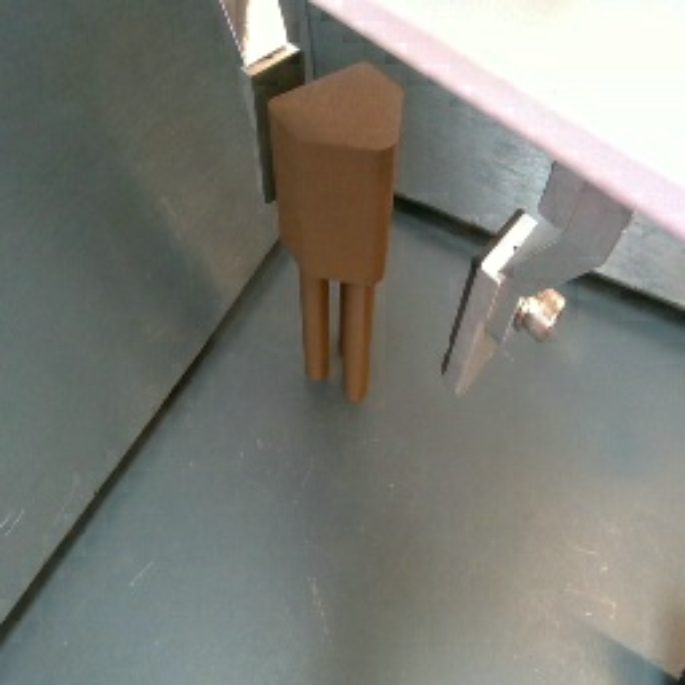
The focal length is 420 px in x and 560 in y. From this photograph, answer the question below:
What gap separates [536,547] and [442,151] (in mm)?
169

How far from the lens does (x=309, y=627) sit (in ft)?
0.491

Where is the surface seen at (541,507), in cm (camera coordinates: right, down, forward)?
(8.5, 5.0, 17.1)

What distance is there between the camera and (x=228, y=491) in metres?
0.175

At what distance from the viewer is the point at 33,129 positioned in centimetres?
16.3

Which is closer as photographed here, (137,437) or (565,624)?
(565,624)

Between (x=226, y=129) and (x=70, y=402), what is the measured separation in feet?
0.418

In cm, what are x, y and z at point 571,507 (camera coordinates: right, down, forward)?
(9.8, 5.0, 17.1)

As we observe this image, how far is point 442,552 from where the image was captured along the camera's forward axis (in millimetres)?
163

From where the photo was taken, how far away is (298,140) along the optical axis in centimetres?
12.0

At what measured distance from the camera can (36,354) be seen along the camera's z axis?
15.6 centimetres

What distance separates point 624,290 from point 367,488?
0.548 feet

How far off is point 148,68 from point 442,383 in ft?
0.589

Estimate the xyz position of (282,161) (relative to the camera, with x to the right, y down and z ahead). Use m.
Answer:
(-0.016, -0.043, 0.130)

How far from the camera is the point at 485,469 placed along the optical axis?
0.180 meters

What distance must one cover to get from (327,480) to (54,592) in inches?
4.23

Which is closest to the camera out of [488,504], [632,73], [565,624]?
[632,73]

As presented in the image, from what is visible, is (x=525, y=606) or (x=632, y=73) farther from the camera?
(x=525, y=606)

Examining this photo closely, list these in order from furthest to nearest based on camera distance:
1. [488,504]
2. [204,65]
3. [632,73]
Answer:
[204,65] → [488,504] → [632,73]

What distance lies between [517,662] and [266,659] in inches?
3.45

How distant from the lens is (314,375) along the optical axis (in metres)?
0.196

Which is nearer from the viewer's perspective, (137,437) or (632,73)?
(632,73)

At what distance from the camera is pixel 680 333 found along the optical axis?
8.55 inches
